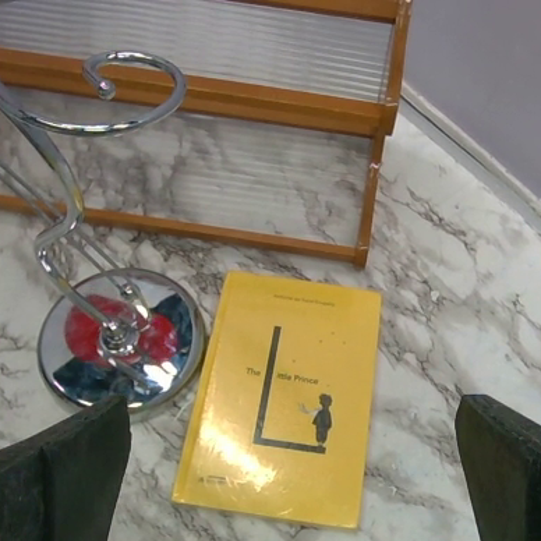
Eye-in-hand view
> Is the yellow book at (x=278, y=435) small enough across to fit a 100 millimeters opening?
Nope
